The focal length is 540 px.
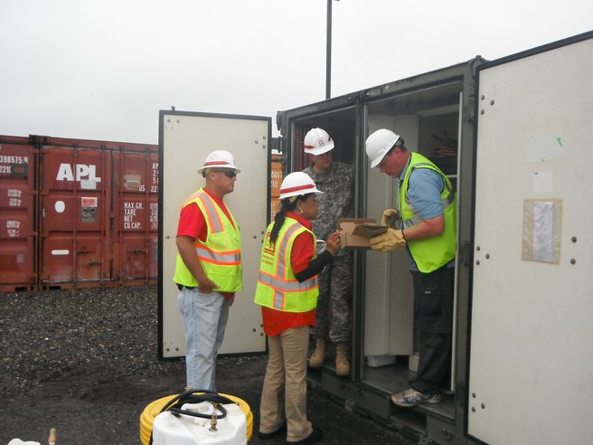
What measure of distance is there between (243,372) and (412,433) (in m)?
2.06

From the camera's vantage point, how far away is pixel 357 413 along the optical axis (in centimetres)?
394

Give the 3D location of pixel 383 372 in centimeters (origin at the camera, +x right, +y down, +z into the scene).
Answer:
(67, 115, 407)

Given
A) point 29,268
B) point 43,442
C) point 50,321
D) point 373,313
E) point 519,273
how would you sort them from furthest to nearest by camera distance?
point 29,268, point 50,321, point 373,313, point 43,442, point 519,273

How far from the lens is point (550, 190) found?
238cm

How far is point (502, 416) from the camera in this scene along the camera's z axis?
2.63m

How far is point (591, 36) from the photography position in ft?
7.28

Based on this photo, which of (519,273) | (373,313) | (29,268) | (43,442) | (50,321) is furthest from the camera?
(29,268)

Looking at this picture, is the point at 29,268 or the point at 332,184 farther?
the point at 29,268

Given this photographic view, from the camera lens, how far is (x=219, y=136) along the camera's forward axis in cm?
423

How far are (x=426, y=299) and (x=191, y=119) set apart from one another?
2.24 meters

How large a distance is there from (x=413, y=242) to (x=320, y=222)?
1168 millimetres

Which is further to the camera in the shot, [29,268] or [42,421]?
[29,268]

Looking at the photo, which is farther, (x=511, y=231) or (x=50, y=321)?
(x=50, y=321)

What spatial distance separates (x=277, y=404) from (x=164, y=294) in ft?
4.23

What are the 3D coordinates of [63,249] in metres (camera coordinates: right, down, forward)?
(-3.73, 0.43, 8.72)

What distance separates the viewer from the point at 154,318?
7133 millimetres

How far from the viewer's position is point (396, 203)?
4.15 metres

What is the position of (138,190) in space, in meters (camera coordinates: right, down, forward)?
(-2.67, -0.54, 9.18)

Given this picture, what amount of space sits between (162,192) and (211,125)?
646 millimetres

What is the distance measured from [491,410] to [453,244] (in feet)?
3.30

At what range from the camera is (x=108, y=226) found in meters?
8.93

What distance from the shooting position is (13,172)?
27.7 ft
